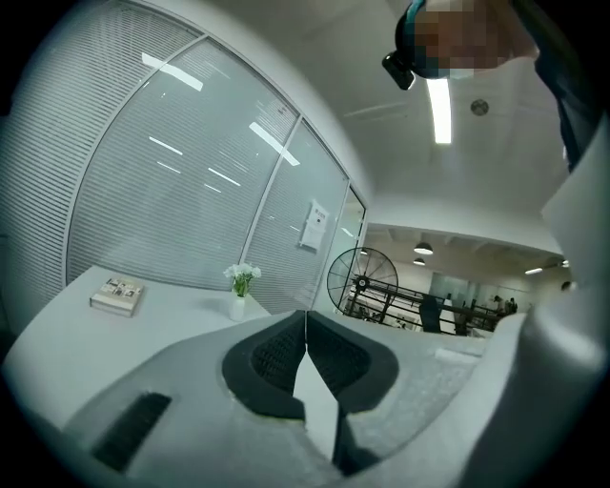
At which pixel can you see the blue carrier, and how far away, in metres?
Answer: I can't spot any blue carrier.
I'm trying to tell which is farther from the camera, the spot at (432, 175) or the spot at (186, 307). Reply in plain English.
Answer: The spot at (432, 175) is the farther one.
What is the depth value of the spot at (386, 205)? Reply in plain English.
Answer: I'd estimate 2.60 m.
